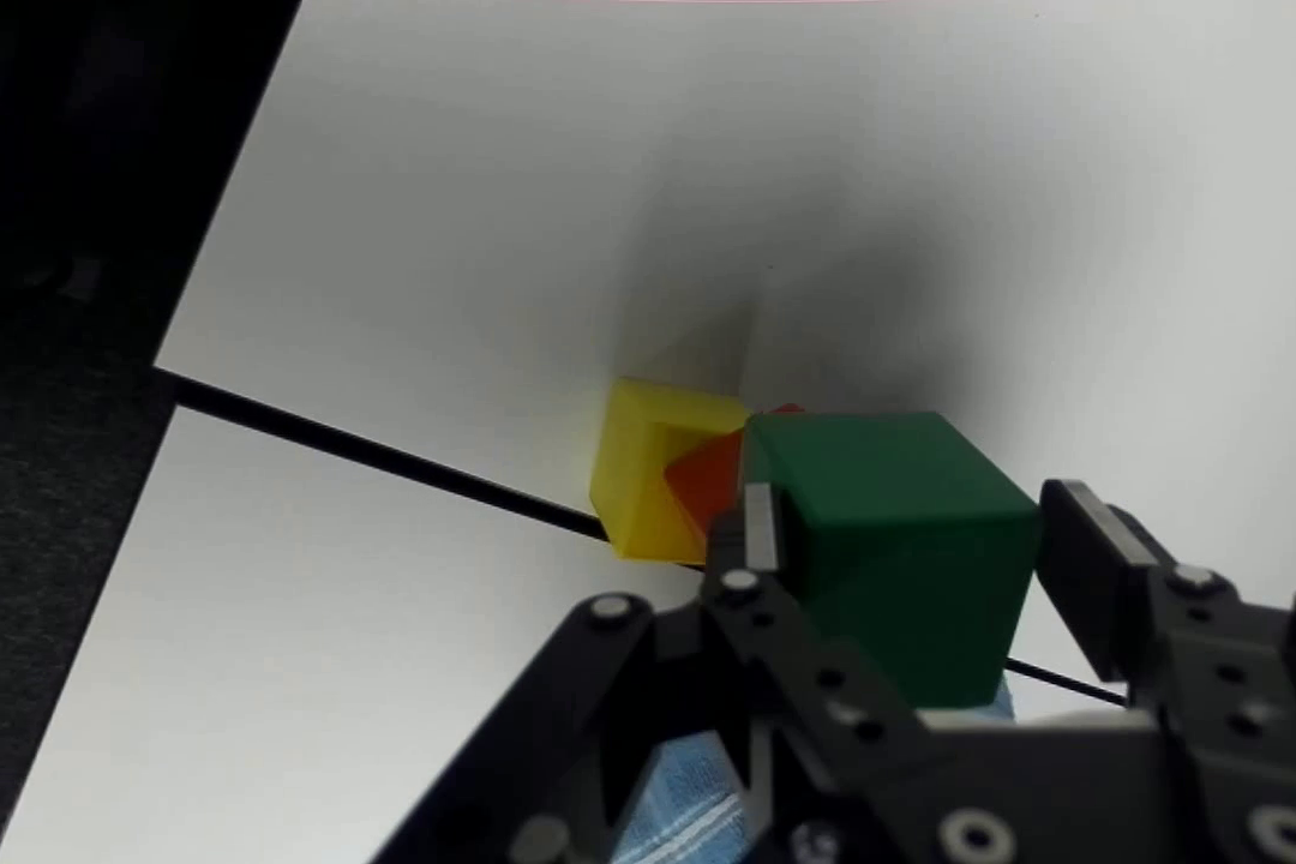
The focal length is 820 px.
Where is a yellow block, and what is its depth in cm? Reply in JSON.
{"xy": [664, 418], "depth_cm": 26.6}
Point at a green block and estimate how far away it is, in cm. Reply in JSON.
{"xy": [915, 550], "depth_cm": 15.6}
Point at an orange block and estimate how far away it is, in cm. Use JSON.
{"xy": [701, 475], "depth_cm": 25.4}
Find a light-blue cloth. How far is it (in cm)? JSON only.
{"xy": [685, 829], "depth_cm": 34.4}
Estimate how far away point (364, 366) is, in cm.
27.1
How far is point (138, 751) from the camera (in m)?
0.291
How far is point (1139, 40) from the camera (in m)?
0.333
